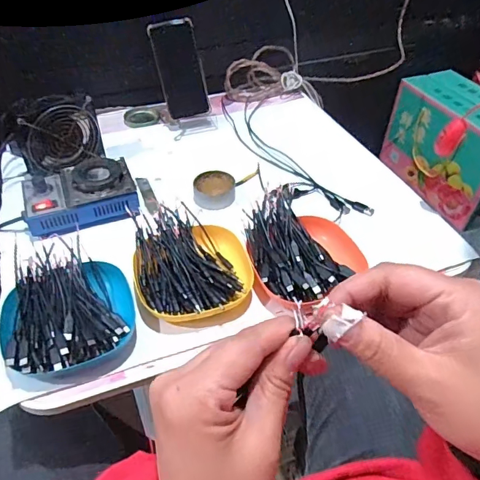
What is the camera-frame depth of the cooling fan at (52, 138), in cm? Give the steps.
Edge pixels: (0, 133), (100, 133)
Physical span across the line of sight ≈ 15.6 cm
Span in the image = 100 − 0 = 100 px
Focal length ≈ 440 px
Distance from the camera = focal length × physical span / span in the image = 440 × 15.6 / 100 = 68.6 cm
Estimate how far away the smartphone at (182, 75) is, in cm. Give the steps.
Edge pixels: (168, 20), (190, 117)
Physical span across the line of sight ≈ 18.0 cm
Span in the image = √((190 − 168)² + (117 − 20)²) = 99 px
Distance from the camera = focal length × physical span / span in the image = 440 × 18.0 / 99 = 80.0 cm
